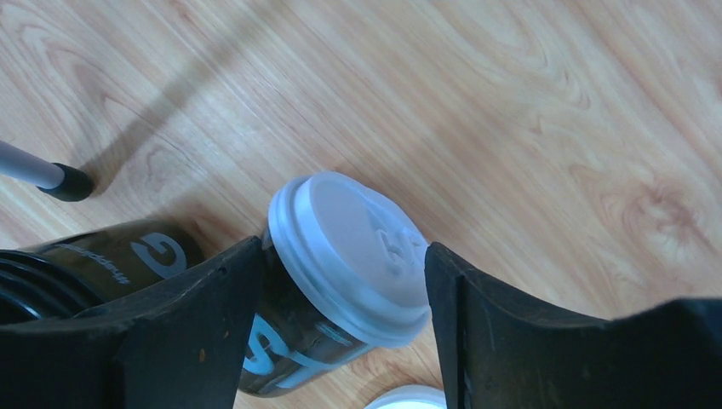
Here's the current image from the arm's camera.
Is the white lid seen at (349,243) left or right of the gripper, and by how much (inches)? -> right 0.1 inches
